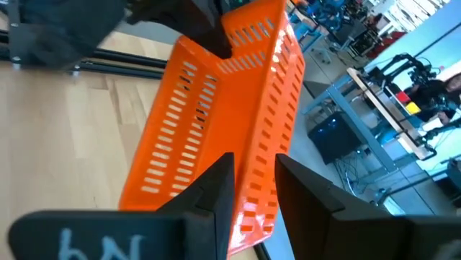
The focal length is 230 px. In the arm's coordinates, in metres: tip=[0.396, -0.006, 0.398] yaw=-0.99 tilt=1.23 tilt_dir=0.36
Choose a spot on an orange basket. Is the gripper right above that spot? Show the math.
Orange basket: at (205, 111)
Spot straight below the gripper: below the picture
Gap right in the picture ≈ -0.003 m
Gap up in the picture ≈ 0.103 m
Picture right, in the arm's axes = (cos(yaw), sin(yaw)) = (cos(-0.99), sin(-0.99)) = (0.549, -0.836)
Picture up, in the arm's axes = (-sin(yaw), cos(yaw)) = (0.836, 0.549)
Move = gap right × picture right + gap up × picture up = -0.003 × (0.549, -0.836) + 0.103 × (0.836, 0.549) = (0.084, 0.059) m
Target = tip + move = (0.396, -0.006) + (0.084, 0.059) = (0.480, 0.053) m
Length of the move = √(0.084² + 0.059²) = 0.103 m
Lined up (within 0.02 m)? 0.103 ≥ 0.02, so no
